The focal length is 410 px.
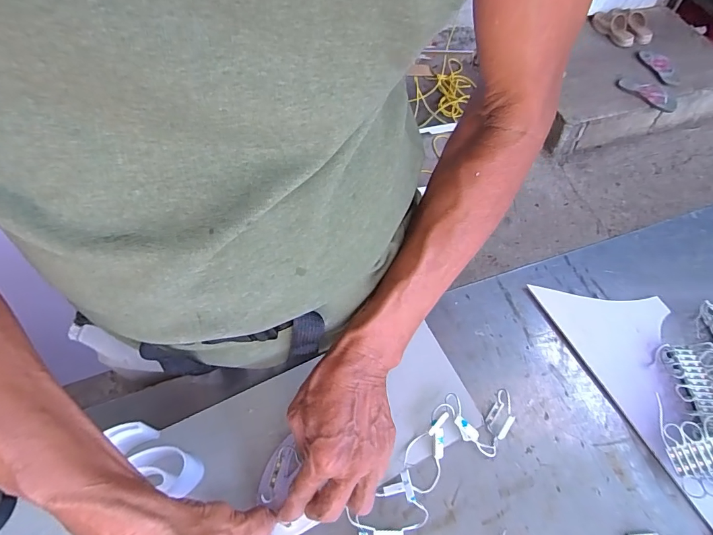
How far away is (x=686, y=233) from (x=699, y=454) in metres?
0.305

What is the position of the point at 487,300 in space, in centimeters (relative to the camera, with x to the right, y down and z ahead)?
(15.7, 4.0, 47.2)

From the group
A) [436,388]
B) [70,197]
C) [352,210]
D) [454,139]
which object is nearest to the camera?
[70,197]

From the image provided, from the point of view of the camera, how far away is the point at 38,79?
0.569 ft

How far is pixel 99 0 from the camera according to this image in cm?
14.9

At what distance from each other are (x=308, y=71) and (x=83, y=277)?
17.2cm

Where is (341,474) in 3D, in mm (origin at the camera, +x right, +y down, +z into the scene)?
(-10, 156, 308)

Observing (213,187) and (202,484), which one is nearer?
(213,187)

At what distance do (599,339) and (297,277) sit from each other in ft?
1.206

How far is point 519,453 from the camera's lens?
0.386 m

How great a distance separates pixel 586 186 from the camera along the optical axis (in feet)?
5.025

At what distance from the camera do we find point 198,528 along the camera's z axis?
0.889 ft

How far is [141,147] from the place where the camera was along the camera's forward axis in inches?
8.23

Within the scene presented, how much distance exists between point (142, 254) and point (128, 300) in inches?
1.65

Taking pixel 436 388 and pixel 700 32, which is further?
pixel 700 32

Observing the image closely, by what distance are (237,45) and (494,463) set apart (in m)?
0.395

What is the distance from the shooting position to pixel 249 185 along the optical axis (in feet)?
0.732

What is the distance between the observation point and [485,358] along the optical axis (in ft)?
1.439

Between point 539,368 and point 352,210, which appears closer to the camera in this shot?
point 352,210

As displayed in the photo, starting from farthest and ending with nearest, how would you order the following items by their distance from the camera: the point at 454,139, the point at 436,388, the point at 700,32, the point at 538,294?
the point at 700,32 → the point at 538,294 → the point at 436,388 → the point at 454,139

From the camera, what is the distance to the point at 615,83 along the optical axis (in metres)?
1.647

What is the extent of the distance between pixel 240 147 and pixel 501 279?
0.371 meters

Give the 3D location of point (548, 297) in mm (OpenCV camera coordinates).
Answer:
(232, 36, 469)
